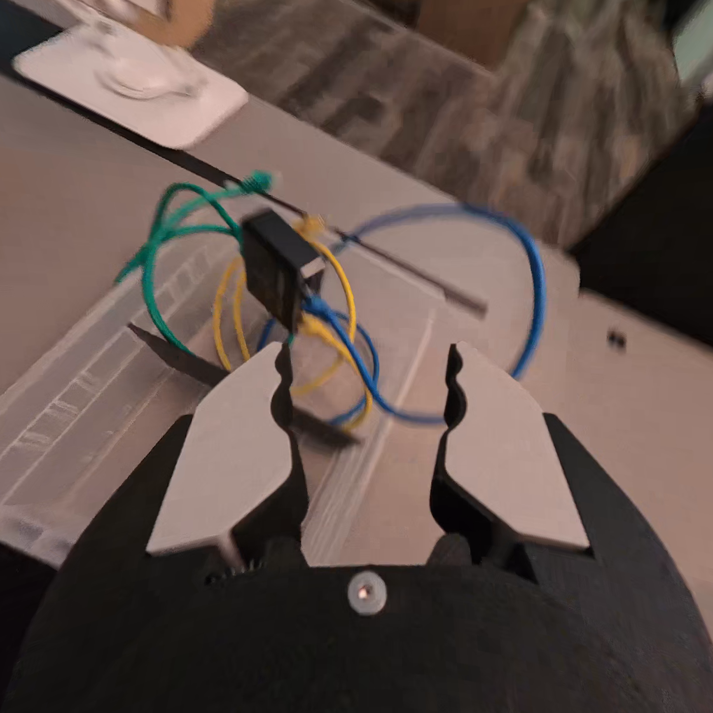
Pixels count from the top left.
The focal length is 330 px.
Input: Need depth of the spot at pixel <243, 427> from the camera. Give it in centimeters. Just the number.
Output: 8.7
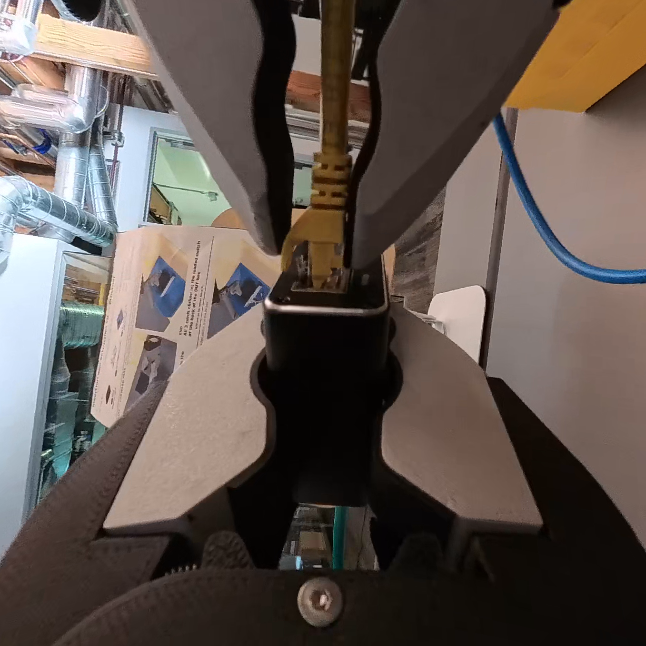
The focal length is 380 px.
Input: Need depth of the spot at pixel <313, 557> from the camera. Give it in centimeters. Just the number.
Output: 380.6
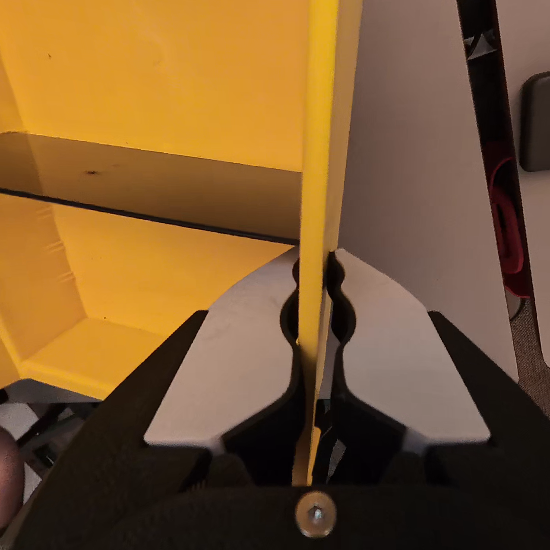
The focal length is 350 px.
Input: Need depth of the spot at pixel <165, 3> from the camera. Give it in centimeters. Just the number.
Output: 15.2
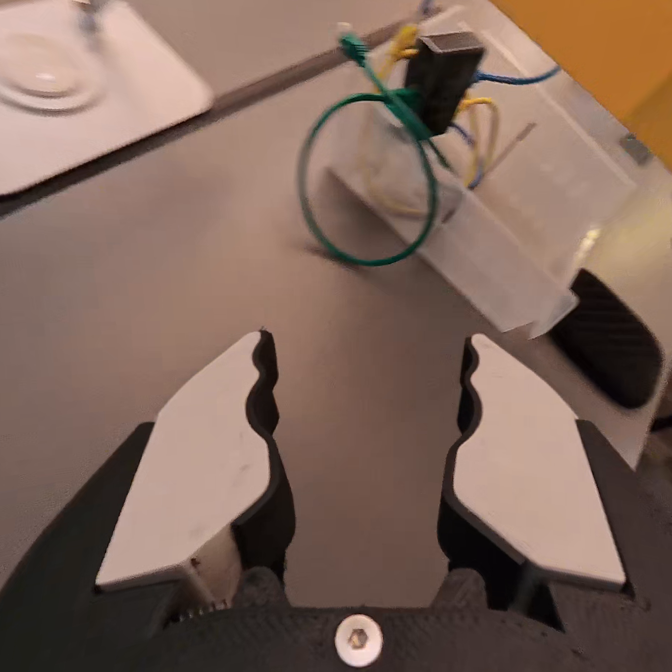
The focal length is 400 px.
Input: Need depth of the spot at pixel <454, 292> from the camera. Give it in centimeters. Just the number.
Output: 43.2
